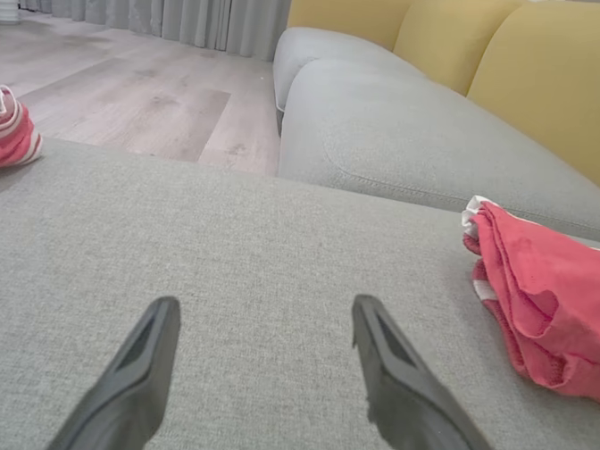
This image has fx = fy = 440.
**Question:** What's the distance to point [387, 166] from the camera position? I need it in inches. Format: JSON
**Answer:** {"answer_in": 26.2}

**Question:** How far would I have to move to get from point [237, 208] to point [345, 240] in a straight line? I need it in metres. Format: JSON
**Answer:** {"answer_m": 0.089}

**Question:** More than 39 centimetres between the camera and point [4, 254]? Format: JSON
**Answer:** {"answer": false}

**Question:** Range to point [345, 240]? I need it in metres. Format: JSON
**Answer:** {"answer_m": 0.336}

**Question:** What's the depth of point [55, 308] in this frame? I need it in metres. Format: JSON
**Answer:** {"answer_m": 0.210}

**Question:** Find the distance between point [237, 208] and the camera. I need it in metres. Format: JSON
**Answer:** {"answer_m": 0.351}

